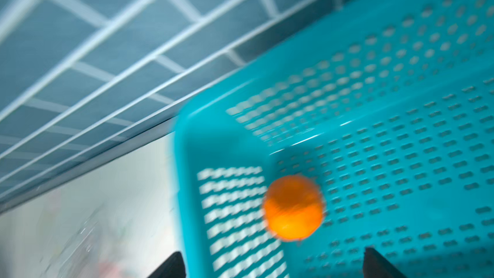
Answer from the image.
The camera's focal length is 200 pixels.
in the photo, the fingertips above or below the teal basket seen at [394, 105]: below
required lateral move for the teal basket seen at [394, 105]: right
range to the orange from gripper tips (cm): 7
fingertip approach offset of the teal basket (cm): 13
